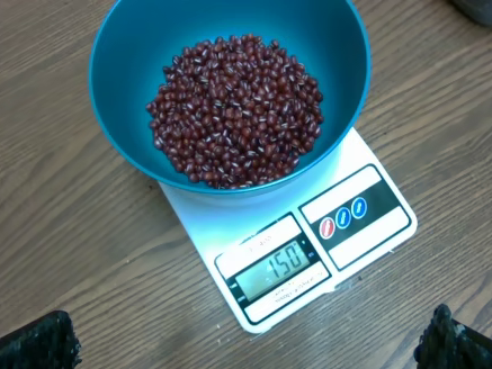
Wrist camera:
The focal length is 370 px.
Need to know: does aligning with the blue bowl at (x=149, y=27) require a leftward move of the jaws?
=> Yes
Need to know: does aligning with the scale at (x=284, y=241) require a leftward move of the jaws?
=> No
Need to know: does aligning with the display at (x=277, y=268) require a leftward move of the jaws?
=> No
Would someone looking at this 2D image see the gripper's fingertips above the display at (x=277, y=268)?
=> No
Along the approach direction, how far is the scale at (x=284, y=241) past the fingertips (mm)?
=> 158 mm
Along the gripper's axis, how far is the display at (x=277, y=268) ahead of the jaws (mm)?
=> 146 mm
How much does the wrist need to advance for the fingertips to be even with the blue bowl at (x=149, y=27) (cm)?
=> 21.0 cm
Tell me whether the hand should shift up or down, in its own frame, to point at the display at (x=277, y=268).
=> Down
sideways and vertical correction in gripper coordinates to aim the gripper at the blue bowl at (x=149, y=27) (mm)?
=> 73 mm to the left; 71 mm up
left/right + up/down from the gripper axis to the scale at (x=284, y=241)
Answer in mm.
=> 22 mm to the right; 70 mm down
